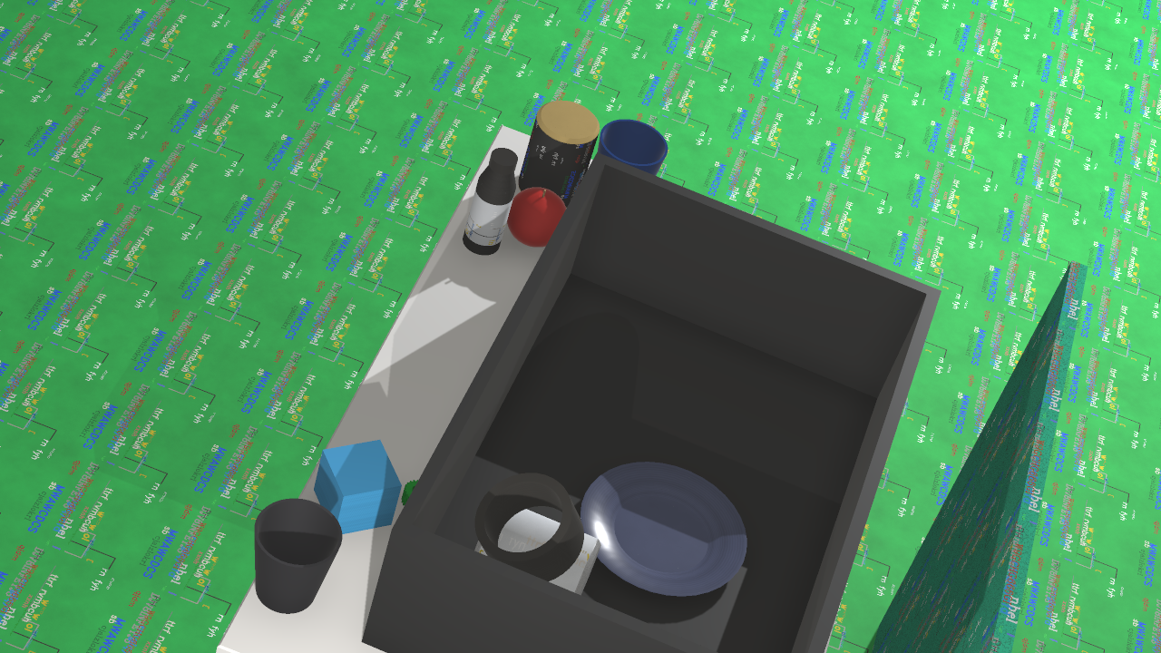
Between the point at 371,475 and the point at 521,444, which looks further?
the point at 521,444

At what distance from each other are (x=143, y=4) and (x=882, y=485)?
56.06 inches

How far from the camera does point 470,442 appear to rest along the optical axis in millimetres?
2248

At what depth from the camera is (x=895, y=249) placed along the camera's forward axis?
3.691 m

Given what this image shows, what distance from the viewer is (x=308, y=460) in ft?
10.148

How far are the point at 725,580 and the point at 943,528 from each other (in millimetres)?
640

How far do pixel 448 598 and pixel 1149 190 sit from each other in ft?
7.376

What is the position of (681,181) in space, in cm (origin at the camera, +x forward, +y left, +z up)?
(368.7, -16.4, 23.5)

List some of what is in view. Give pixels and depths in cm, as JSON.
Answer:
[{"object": "can", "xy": [560, 149], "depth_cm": 257.6}, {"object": "cup", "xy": [293, 552], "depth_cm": 217.9}]

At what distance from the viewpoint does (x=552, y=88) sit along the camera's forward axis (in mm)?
3780

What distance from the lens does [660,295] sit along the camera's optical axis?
254.9 cm

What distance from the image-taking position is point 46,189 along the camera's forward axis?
3.342 m

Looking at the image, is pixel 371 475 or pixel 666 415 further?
pixel 666 415

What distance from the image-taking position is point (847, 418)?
2510 mm

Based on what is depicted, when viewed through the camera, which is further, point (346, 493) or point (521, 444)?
point (521, 444)

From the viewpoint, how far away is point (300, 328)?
3.262 metres

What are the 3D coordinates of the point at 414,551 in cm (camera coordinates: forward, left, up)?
(204.4, 14.9, -20.3)

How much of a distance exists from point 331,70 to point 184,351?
690 millimetres
